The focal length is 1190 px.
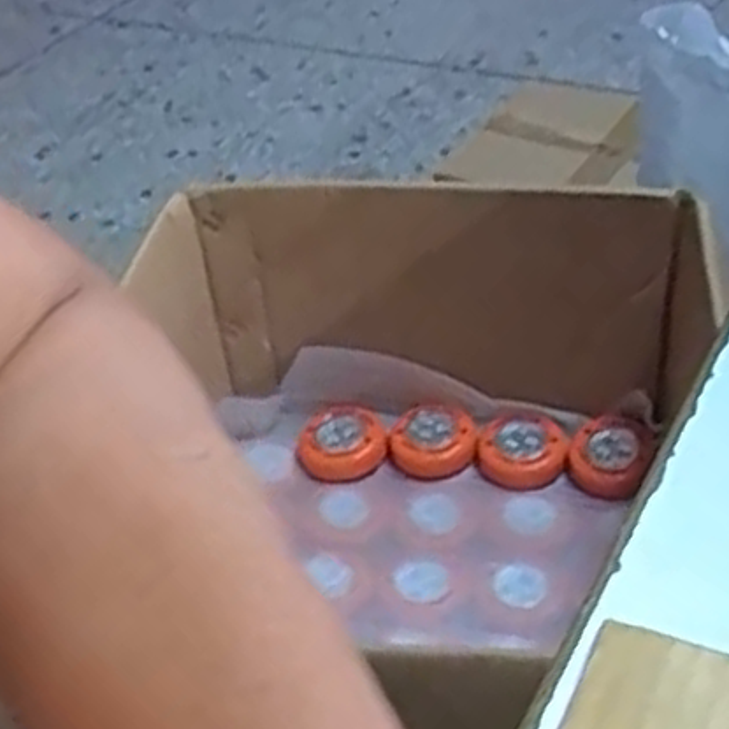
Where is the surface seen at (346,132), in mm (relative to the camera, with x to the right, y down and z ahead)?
(-31, -424, 2218)

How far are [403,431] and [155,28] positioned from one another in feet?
7.069

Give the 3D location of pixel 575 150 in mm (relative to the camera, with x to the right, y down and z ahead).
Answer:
(258, -262, 1461)

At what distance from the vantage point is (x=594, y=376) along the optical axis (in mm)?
901

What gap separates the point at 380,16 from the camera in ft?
8.832

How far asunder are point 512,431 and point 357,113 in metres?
1.486

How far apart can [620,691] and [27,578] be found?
122 millimetres

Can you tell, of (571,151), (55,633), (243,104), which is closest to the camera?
(55,633)

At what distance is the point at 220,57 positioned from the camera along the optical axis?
8.760ft

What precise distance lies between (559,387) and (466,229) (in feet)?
0.489

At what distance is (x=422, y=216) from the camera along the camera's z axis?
85.6cm

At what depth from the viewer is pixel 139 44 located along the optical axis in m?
2.846

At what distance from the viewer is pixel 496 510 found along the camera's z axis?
0.883 m

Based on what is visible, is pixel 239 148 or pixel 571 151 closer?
pixel 571 151

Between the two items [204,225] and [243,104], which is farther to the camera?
[243,104]

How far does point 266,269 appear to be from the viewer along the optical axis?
871mm

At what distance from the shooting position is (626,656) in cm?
24.7

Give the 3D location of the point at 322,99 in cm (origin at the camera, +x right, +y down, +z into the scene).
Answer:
(-8.0, -51.6, 237.1)

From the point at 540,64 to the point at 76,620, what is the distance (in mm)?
2352

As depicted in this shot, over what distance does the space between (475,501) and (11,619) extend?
0.672 metres

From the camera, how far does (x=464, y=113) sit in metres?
2.314

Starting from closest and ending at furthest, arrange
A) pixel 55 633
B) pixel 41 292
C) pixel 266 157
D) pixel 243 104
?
pixel 55 633, pixel 41 292, pixel 266 157, pixel 243 104

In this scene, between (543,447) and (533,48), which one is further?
(533,48)
